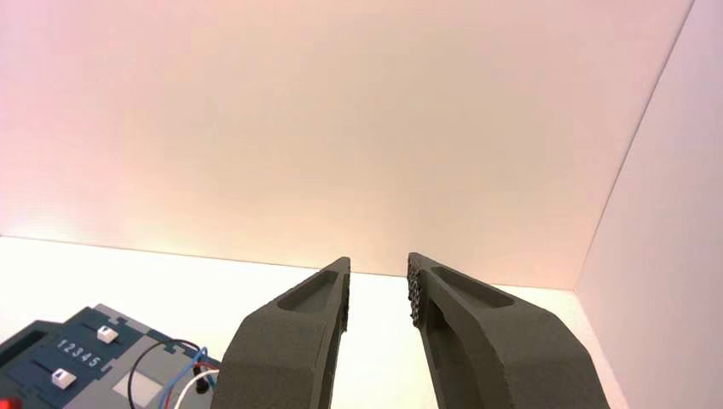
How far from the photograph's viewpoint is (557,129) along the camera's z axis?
19.61 inches

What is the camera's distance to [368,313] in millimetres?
570

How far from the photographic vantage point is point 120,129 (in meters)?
0.572

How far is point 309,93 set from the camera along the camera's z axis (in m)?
0.508

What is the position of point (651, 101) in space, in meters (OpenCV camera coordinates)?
(0.386, -0.133, 0.474)

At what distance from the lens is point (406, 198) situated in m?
0.570

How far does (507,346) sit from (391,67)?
1.505 ft

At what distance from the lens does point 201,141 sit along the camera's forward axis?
1.850 ft

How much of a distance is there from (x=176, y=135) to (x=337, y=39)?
29.5 cm

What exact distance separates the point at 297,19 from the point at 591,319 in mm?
620

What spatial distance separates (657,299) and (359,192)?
414 millimetres

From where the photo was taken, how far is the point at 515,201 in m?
0.555

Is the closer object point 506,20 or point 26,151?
point 506,20

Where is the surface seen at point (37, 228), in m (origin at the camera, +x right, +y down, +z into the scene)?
(-0.633, 0.052, 0.707)

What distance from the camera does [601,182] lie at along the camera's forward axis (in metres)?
0.528

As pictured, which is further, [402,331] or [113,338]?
[402,331]

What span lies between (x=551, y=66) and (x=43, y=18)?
0.694 meters

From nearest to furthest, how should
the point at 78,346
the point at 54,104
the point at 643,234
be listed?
1. the point at 78,346
2. the point at 643,234
3. the point at 54,104

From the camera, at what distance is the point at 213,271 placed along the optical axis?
2.128 feet

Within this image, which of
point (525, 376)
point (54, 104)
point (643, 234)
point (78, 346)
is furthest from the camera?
point (54, 104)

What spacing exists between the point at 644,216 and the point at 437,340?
50.1 cm

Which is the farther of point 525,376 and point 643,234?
point 643,234

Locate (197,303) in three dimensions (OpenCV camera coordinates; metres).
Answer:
(-0.263, 0.165, 0.586)
